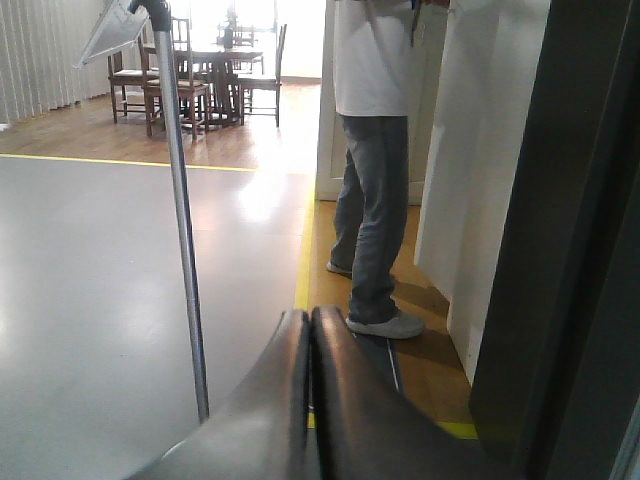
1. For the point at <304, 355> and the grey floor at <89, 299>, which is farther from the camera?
the grey floor at <89, 299>
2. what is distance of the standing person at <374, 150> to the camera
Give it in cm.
148.9cm
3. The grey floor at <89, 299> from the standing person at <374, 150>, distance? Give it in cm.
124.4cm
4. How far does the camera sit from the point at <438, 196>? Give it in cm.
185.1cm
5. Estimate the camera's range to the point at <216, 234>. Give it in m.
2.522m
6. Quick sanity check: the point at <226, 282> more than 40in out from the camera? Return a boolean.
true
